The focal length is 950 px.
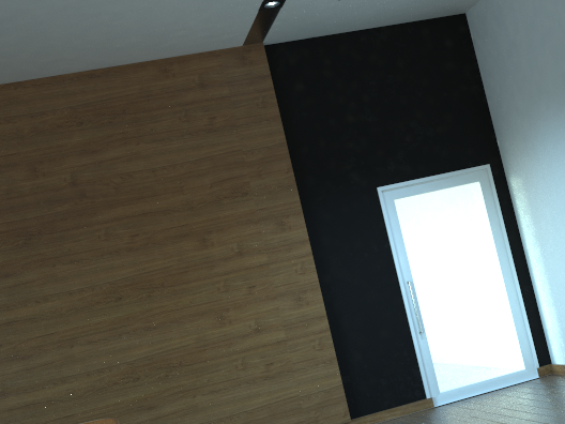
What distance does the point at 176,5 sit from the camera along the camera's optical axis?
7383mm

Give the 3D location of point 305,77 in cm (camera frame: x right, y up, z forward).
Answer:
(22, 129, 909)

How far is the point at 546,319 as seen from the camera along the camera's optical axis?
9106mm

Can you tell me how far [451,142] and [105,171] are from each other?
3324 millimetres

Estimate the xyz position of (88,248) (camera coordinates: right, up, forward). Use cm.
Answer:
(-169, -32, 844)

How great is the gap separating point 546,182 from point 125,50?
3925 millimetres

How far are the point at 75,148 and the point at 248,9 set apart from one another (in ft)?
6.63

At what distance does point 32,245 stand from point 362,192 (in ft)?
9.93

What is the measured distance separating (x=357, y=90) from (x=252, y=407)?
3162 mm

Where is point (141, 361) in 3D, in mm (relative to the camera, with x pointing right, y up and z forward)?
(-1222, -1304, 8398)

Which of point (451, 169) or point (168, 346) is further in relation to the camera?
point (451, 169)

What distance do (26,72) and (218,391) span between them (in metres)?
3.22

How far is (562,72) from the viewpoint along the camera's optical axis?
7.86m

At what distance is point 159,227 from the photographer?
857cm

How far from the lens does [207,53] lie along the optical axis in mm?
8853

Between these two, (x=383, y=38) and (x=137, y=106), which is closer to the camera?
(x=137, y=106)

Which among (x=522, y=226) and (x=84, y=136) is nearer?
(x=84, y=136)

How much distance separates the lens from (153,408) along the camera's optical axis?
27.4 ft

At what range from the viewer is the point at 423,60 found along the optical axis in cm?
933

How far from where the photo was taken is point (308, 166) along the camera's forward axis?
899 centimetres

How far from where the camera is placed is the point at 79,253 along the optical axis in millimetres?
8420
